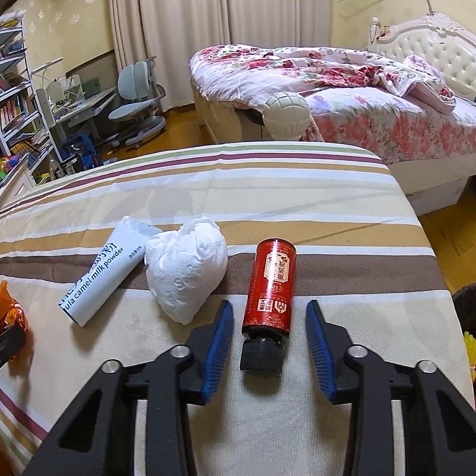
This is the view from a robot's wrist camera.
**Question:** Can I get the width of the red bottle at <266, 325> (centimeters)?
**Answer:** 2.2 cm

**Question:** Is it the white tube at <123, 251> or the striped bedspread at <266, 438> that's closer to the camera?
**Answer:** The striped bedspread

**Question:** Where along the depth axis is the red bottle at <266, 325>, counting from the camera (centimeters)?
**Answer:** 10.2 cm

